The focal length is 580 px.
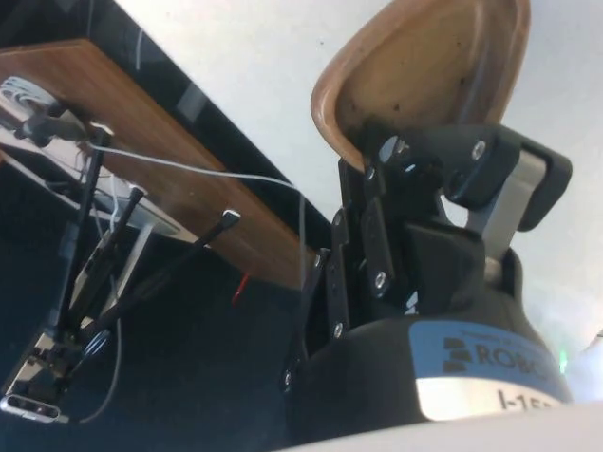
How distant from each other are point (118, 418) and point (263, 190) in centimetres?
85.4

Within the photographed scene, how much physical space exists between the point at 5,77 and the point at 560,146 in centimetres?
79.3

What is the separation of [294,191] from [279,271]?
44.4cm

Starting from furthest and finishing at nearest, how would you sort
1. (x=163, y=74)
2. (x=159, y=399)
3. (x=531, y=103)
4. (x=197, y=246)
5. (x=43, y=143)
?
(x=159, y=399) > (x=197, y=246) > (x=43, y=143) > (x=163, y=74) > (x=531, y=103)

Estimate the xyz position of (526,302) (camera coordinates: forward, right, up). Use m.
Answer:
(0.710, 0.276, -0.094)

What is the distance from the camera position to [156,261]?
1561 millimetres

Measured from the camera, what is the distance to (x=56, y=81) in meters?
0.818

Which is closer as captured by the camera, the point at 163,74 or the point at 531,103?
the point at 531,103

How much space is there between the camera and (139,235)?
5.150ft

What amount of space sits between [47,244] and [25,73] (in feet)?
3.600

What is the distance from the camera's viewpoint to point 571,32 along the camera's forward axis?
0.314 metres

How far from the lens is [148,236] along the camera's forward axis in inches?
60.90

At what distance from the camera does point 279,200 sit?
0.929 m

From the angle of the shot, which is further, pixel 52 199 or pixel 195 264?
pixel 52 199

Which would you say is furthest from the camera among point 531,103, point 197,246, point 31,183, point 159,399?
point 31,183

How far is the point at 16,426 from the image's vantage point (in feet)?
4.868

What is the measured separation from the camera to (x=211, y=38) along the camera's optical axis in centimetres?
47.9

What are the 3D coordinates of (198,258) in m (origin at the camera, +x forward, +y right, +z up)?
(1.513, -0.269, -0.086)

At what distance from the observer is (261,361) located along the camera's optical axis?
1364 millimetres

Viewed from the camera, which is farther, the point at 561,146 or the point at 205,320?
the point at 205,320

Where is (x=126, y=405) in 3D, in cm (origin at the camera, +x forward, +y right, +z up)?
(144.8, -43.6, -45.0)

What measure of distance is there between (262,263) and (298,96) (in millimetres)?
821

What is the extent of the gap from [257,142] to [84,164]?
71.4 cm
